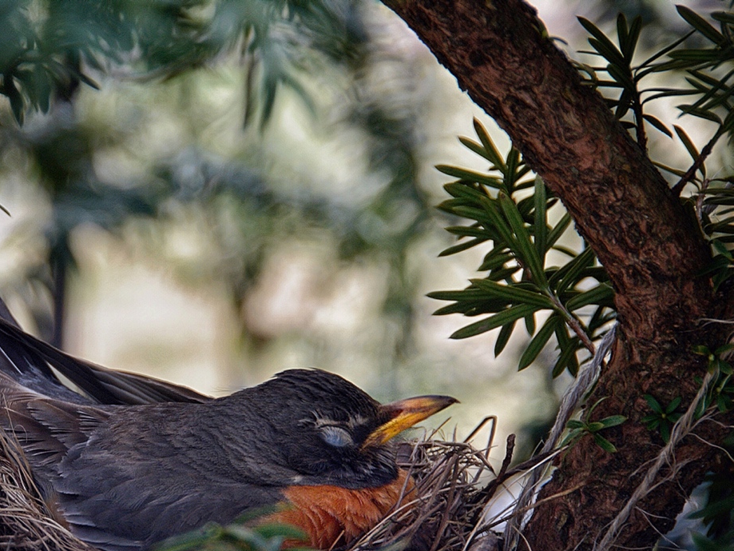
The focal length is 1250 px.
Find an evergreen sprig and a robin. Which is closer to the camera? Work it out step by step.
Evergreen sprig: at (522, 261), depth ≈ 39.4 cm
Robin: at (188, 441), depth ≈ 51.2 cm
Depths: 39.4 < 51.2
Answer: evergreen sprig
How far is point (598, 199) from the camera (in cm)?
35.8
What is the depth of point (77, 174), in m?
0.627
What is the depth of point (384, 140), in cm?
60.1
